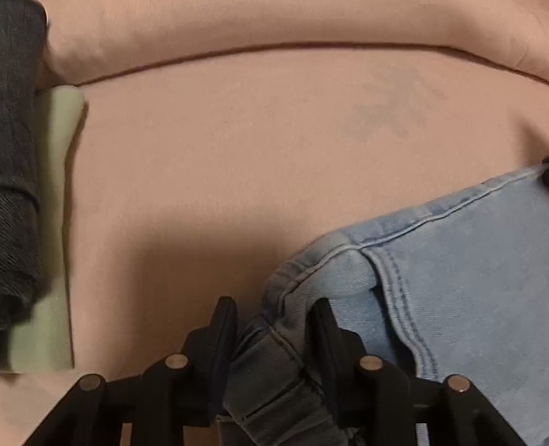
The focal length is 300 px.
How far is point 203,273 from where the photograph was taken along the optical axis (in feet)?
0.405

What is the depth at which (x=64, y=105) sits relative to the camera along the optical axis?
141 millimetres

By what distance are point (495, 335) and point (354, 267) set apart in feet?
0.291

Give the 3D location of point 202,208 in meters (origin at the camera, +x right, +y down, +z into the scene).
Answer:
(-0.033, -0.007, 0.136)

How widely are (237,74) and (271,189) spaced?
91mm

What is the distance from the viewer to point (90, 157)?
0.147 m

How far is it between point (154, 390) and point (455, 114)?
0.231 meters

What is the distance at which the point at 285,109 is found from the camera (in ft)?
0.541

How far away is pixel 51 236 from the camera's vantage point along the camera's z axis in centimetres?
11.8

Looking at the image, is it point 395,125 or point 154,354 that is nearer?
point 154,354

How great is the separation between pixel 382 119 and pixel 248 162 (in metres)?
0.088

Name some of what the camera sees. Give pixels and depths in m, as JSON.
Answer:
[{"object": "bunched waistband", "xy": [291, 404], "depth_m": 0.091}, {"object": "pink bed", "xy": [257, 169], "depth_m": 0.146}, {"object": "rolled duvet", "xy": [300, 11], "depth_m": 0.144}, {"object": "light-blue pants", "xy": [516, 284], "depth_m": 0.122}, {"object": "pale green garment", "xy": [55, 217], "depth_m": 0.124}]

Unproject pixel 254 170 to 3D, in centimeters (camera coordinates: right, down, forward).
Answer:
(-1.0, -2.6, 14.6)

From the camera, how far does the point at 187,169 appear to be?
14.5 cm

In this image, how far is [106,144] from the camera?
151mm

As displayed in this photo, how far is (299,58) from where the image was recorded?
18.4 centimetres

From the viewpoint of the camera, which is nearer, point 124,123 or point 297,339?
point 297,339

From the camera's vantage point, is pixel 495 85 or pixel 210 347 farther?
pixel 495 85
